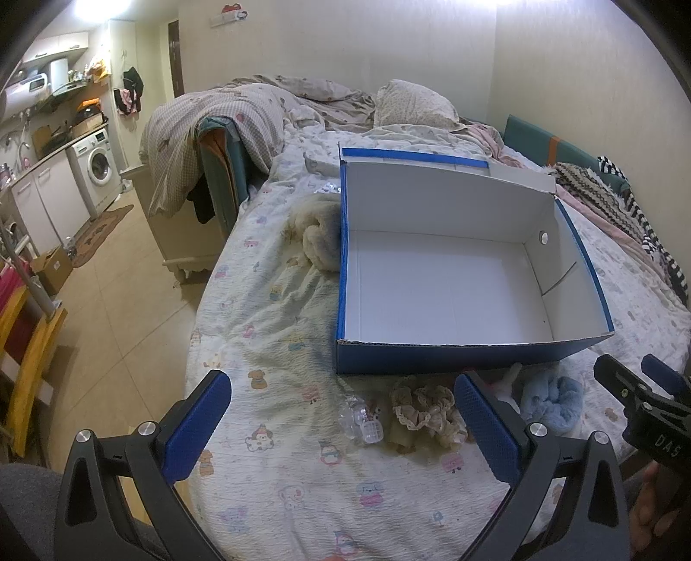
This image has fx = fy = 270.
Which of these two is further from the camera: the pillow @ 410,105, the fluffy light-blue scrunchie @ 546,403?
pillow
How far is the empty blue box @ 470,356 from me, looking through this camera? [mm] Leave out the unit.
225
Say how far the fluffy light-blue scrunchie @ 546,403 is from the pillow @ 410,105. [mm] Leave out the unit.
1280
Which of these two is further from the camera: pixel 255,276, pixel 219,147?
pixel 219,147
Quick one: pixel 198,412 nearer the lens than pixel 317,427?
yep
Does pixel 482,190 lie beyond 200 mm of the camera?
yep
